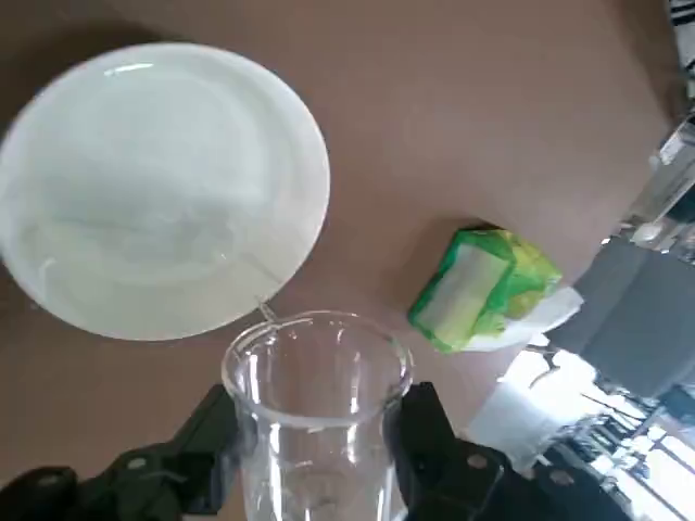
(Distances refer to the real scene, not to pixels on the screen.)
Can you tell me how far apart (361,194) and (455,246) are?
4.72 inches

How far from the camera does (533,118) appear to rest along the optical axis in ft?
1.077

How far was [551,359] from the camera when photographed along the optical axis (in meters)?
1.450

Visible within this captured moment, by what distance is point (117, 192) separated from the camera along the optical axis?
0.172m

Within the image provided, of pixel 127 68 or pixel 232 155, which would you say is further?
pixel 232 155

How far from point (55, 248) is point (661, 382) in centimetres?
156.4

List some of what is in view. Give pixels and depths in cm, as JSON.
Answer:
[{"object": "white bowl", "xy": [163, 190], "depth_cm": 18.5}]

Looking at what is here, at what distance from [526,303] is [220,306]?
0.254 meters

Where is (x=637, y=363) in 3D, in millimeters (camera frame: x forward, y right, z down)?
(1296, 894, 306)

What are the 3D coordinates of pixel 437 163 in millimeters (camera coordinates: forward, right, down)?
(292, 60, -71)

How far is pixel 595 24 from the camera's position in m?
0.310

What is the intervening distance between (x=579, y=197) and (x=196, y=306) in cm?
41.9

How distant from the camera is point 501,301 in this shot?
1.060 feet

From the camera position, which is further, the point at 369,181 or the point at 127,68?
the point at 369,181

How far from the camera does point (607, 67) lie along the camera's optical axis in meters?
0.350

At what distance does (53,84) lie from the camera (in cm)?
11.2

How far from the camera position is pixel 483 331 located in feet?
1.090
